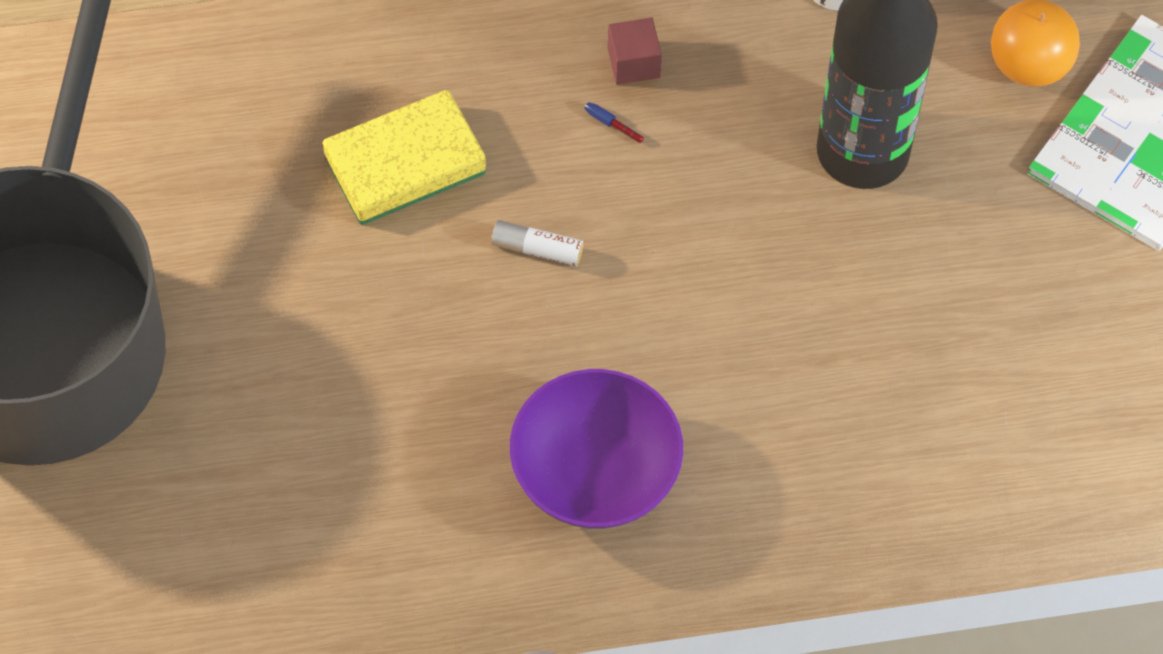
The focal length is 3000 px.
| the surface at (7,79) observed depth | 8 feet |
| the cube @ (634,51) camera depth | 8 feet |
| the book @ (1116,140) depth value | 8 feet |
